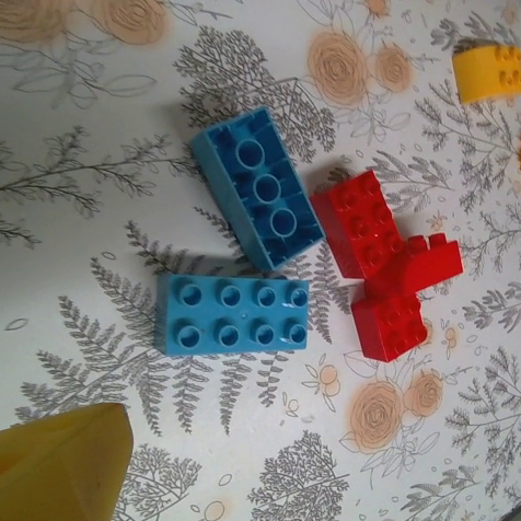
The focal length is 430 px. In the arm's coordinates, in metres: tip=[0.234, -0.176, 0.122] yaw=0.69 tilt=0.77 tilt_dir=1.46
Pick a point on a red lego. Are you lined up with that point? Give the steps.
Red lego: at (363, 238)
Spot straight below the gripper: (183, 356)
Error right in the image: about 0.082 m
Error up in the image: about 0.053 m
Image right, in the arm's axes = (cos(yaw), sin(yaw)) = (cos(0.69), sin(0.69)) = (0.771, 0.637)
Image up, in the arm's axes = (-sin(yaw), cos(yaw)) = (-0.637, 0.771)
Move = error right * image right + error up * image up = 0.082 * (0.771, 0.637) + 0.053 * (-0.637, 0.771) = (0.029, 0.093) m
New position = tip + move = (0.234, -0.176) + (0.029, 0.093) = (0.263, -0.083) m
Length of the move = sqrt(0.029^2 + 0.093^2) = 0.097 m
Lined up (within 0.02 m)? 0.097 >= 0.02, so no
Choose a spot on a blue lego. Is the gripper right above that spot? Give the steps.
Blue lego: at (242, 155)
Spot straight below the gripper: (183, 356)
Error right in the image: about 0.020 m
Error up in the image: about 0.086 m
Image right, in the arm's axes = (cos(yaw), sin(yaw)) = (cos(0.69), sin(0.69)) = (0.771, 0.637)
Image up, in the arm's axes = (-sin(yaw), cos(yaw)) = (-0.637, 0.771)
Move = error right * image right + error up * image up = 0.020 * (0.771, 0.637) + 0.086 * (-0.637, 0.771) = (-0.039, 0.079) m
New position = tip + move = (0.234, -0.176) + (-0.039, 0.079) = (0.195, -0.097) m
Length of the move = sqrt((-0.039)^2 + 0.079^2) = 0.088 m
Lined up (within 0.02 m)? 0.088 >= 0.02, so no
